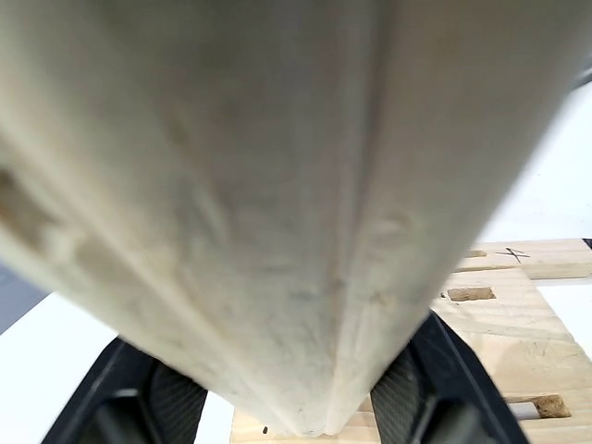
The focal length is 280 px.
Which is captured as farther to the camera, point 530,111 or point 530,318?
point 530,318

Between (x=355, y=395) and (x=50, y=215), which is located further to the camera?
(x=355, y=395)

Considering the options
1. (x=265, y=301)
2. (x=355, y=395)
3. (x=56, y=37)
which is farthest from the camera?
(x=355, y=395)

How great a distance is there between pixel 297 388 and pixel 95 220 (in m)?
0.057

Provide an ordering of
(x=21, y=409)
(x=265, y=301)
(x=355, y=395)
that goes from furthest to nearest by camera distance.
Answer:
(x=21, y=409) > (x=355, y=395) > (x=265, y=301)

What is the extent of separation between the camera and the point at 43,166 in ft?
0.127

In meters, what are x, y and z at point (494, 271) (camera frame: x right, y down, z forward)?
(0.145, 0.021, 0.205)

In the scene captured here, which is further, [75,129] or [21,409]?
[21,409]

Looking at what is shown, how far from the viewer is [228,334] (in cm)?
5.8

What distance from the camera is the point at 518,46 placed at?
3.3cm

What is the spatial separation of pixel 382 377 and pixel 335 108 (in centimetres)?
6.2

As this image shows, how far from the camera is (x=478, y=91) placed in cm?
3.5

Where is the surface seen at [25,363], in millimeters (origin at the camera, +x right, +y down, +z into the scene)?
(-255, 114, 261)

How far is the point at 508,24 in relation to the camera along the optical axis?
3.2cm

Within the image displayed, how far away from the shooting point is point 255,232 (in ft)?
0.147

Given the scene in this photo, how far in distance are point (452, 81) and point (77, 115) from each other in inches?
1.88

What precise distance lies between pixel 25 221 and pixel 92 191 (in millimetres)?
12

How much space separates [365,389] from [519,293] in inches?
6.74

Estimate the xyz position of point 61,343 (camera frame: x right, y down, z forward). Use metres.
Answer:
(-0.229, 0.099, 0.274)

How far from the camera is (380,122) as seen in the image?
3.7cm

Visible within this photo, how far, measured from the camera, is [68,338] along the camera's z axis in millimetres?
278

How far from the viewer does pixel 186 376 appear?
66 millimetres

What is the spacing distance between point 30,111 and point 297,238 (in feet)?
0.128
